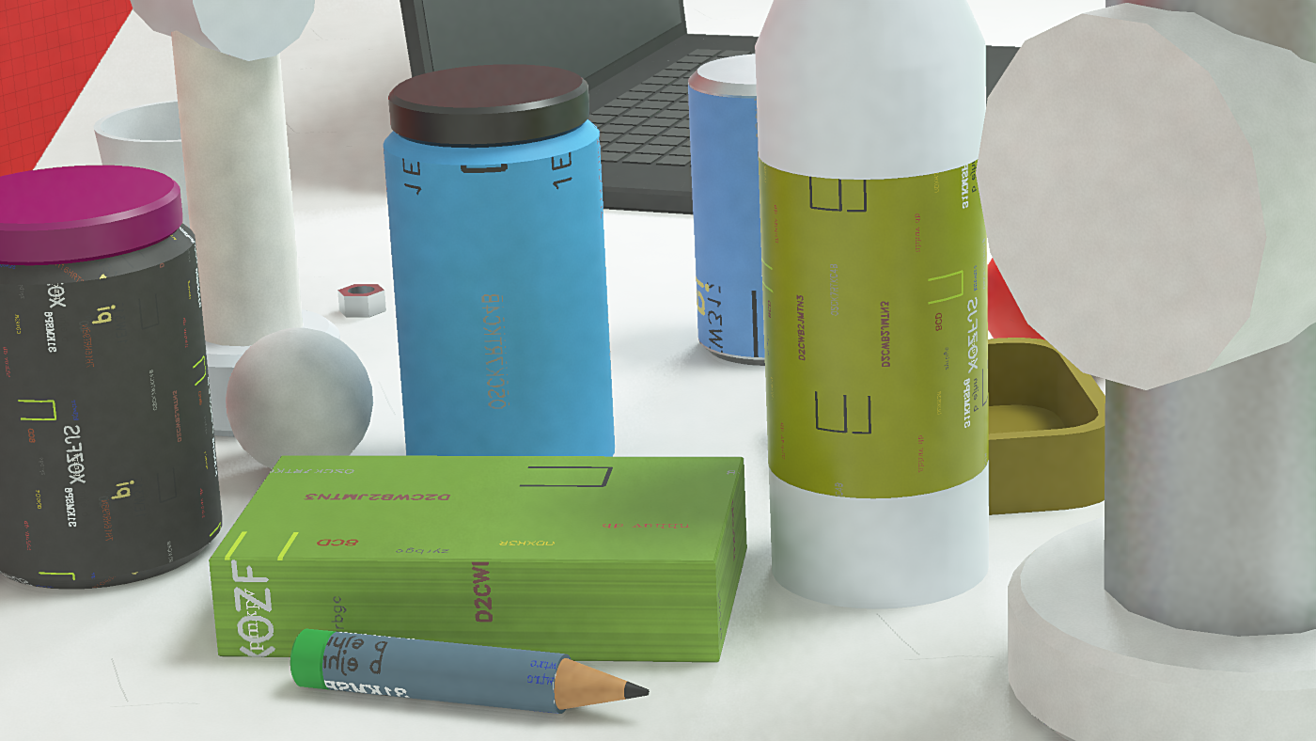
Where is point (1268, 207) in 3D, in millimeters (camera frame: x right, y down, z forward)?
(165, -44, 786)

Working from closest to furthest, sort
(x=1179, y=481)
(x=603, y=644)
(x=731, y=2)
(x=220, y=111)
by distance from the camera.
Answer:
1. (x=1179, y=481)
2. (x=603, y=644)
3. (x=220, y=111)
4. (x=731, y=2)

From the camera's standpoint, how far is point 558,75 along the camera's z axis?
3.574ft

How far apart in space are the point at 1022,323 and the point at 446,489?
0.948 ft

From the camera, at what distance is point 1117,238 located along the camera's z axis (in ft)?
2.716

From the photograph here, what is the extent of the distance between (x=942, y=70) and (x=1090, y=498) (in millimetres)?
207

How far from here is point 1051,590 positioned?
0.903m

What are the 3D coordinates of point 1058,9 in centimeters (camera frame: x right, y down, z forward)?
(26.2, -23.5, 189.8)

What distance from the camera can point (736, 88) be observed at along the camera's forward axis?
47.05 inches

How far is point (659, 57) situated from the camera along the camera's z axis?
5.765 ft

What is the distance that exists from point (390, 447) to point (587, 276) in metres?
0.128

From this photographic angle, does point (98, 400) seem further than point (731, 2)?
No

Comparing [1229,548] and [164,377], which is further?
[164,377]

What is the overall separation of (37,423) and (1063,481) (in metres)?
0.367

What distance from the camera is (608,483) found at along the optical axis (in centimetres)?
100.5

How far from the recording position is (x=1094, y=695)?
86.2cm

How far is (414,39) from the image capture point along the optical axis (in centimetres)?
148.8
